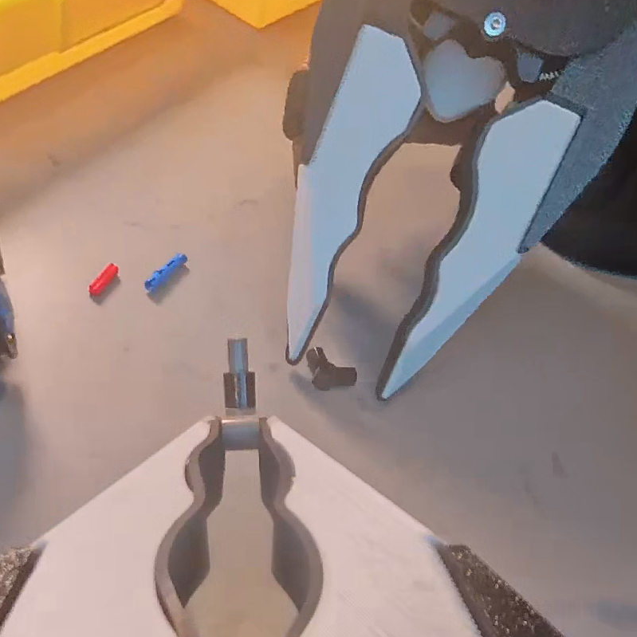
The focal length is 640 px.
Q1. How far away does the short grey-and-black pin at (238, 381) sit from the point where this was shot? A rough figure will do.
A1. I'd estimate 6 in.

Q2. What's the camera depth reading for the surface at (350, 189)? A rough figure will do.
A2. Looks like 9 in.

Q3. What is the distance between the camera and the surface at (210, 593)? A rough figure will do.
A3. It's roughly 7 in from the lens.

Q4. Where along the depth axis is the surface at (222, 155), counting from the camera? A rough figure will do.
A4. Roughly 13 in.

